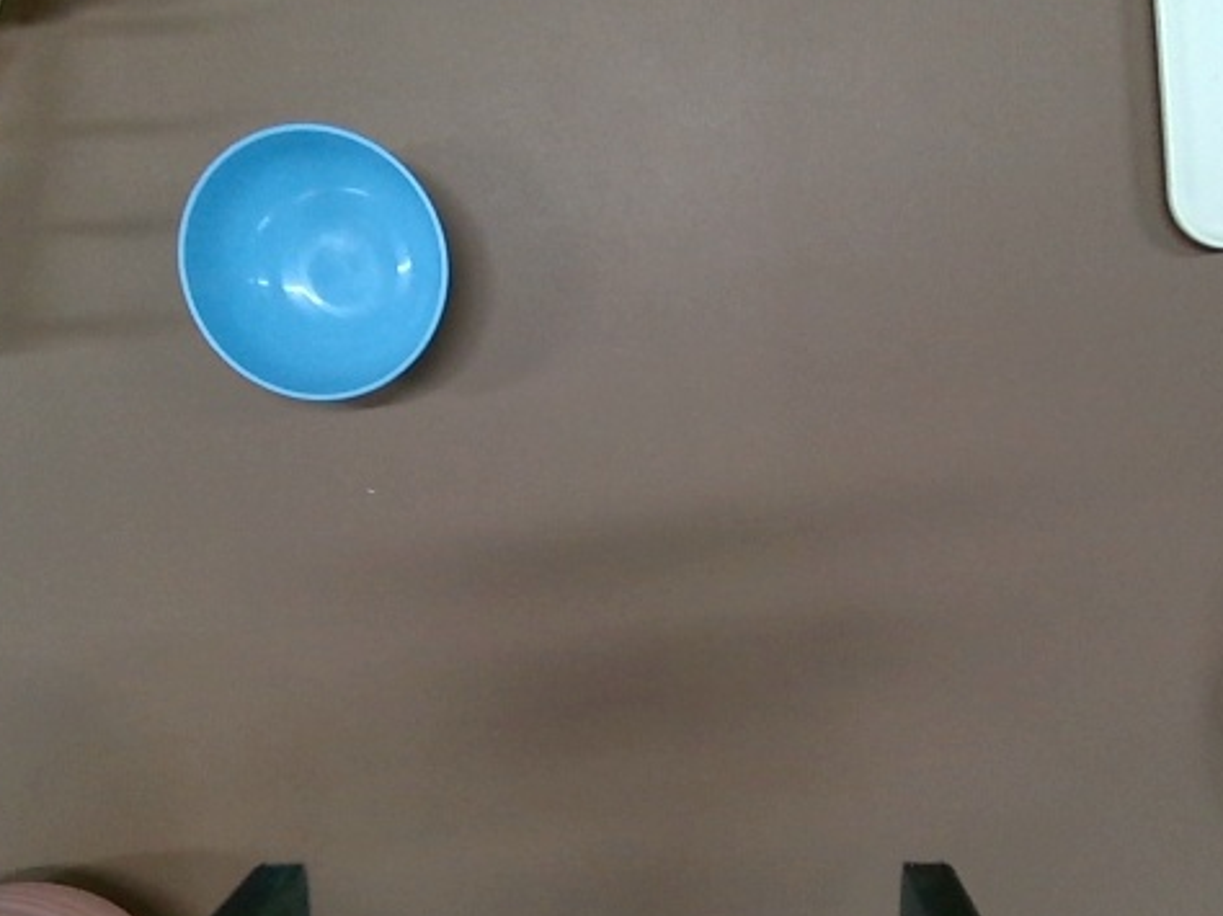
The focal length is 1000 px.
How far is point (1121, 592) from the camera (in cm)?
58.3
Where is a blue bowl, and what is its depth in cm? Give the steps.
Position in the image: (310, 251)
Edge pixels: (313, 125), (313, 398)
Apparent size = 398 − 125 = 273 px
True size ≈ 13.7 cm
Distance from the camera = focal length × true size / apparent size = 1000 × 13.7 / 273 = 50.2 cm
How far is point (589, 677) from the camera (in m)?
0.591
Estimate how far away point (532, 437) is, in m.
0.563
